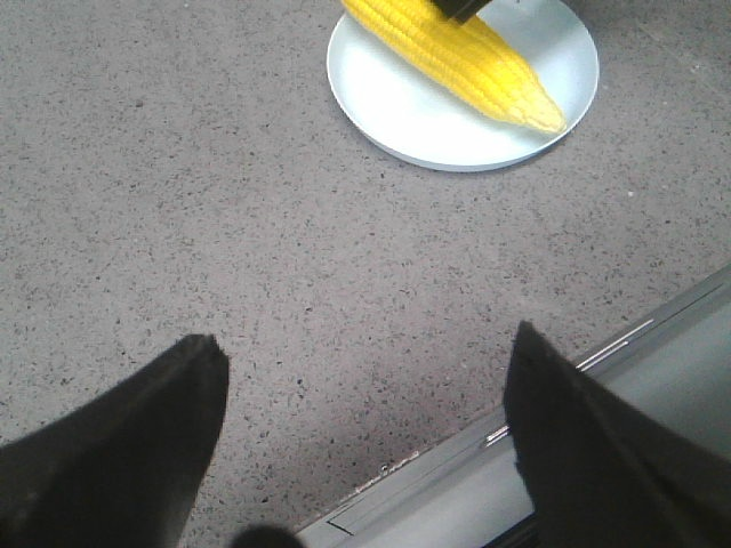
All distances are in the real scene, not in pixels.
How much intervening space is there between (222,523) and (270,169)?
0.682 ft

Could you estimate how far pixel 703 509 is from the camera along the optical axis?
0.064 m

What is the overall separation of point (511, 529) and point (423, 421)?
0.062 m

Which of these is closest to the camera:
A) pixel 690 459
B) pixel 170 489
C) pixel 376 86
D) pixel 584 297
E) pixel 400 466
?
pixel 690 459

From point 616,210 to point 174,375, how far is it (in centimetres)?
31.5

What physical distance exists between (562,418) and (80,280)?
0.313 metres

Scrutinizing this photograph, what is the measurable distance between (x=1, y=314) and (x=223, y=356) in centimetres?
27.6

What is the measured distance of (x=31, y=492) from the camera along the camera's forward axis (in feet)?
0.208

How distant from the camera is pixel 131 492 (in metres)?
0.082

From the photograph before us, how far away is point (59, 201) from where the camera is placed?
1.182 feet

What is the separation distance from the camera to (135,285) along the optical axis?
0.331 m

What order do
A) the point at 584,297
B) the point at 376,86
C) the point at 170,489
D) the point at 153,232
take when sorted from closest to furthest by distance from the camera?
the point at 170,489 → the point at 584,297 → the point at 153,232 → the point at 376,86

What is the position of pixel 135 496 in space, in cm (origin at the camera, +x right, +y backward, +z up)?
(-3.4, -8.4, -3.7)

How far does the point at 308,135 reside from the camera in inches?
14.95

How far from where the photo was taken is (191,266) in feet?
1.102

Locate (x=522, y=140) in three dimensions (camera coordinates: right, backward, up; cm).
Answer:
(10.1, -36.5, 7.0)

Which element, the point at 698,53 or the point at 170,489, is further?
the point at 698,53

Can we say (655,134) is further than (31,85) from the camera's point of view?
No

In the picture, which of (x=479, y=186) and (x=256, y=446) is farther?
(x=479, y=186)

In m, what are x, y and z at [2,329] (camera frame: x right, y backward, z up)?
(-0.206, -0.320, -0.046)

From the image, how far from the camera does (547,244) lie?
0.335m

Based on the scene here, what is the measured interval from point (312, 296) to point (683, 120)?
0.895 ft

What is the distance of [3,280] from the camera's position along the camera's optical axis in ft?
1.098
